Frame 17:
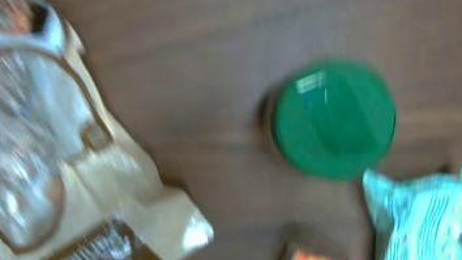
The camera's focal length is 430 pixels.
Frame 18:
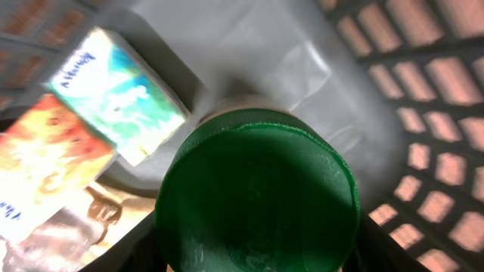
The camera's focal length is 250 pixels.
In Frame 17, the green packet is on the right.
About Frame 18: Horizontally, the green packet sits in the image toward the left.
